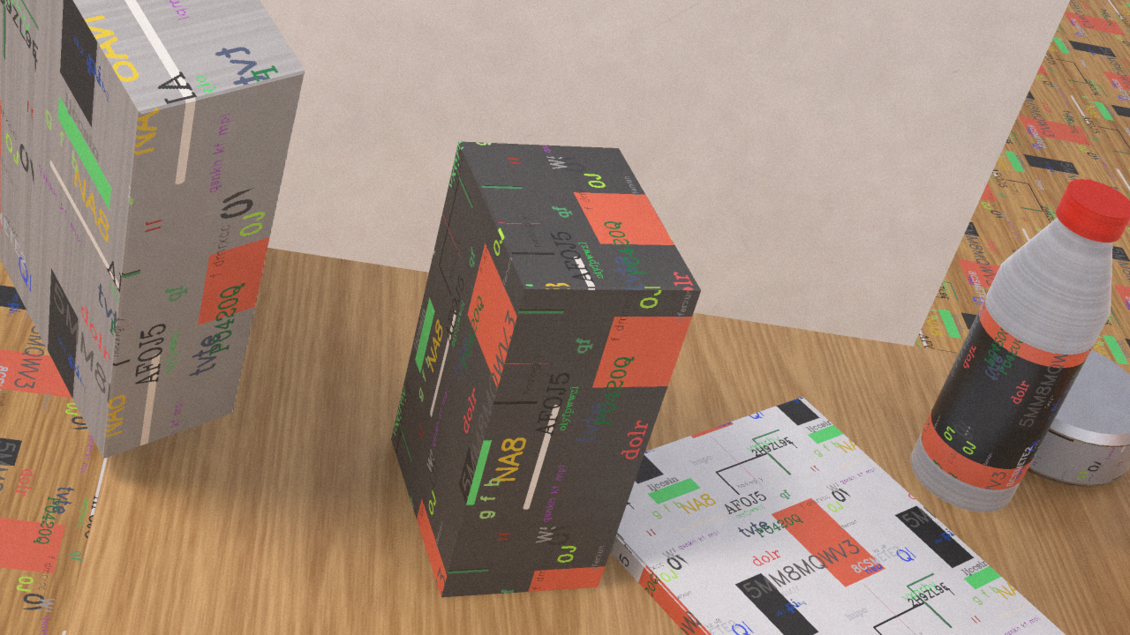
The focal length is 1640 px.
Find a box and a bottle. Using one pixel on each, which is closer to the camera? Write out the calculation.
Box: pixel (537, 365), depth ≈ 59.6 cm
Bottle: pixel (1022, 354), depth ≈ 73.5 cm
Depths: 59.6 < 73.5
Closer to the camera: box
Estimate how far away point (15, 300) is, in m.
1.927
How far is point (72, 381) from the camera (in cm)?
66.4
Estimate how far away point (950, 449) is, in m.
0.776
